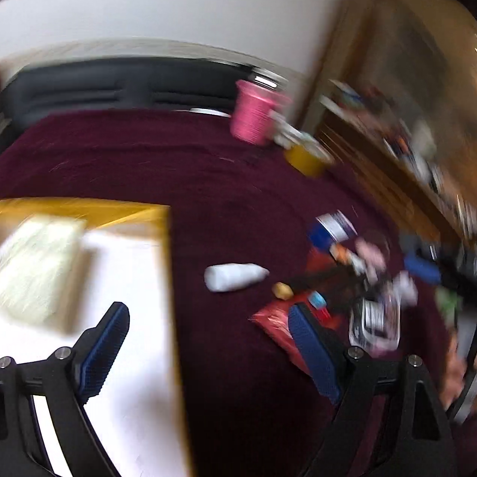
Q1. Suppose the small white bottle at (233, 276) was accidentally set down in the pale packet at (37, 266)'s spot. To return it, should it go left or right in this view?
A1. Right

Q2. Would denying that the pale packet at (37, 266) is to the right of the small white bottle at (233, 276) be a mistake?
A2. No

